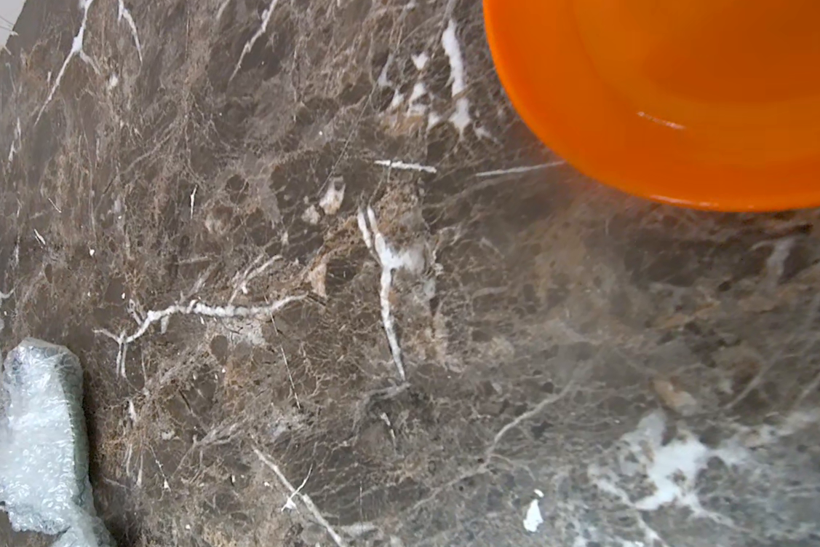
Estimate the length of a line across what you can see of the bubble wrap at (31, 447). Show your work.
Actual size ≈ 15.4 cm
Endpoints: (23, 340), (38, 531)
Size in pixels = √((38 - 23)² + (531 - 340)²) = 192 px
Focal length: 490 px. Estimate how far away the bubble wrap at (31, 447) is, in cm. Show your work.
Distance = focal length · actual size / size in pixels = 490 · 15.4 / 192 = 39.3 cm
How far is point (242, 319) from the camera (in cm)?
27.0
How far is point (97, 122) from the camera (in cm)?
36.4
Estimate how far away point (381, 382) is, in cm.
21.3
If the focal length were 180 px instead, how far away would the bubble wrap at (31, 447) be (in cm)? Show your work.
Distance = focal length · actual size / size in pixels = 180 · 15.4 / 192 = 14.4 cm
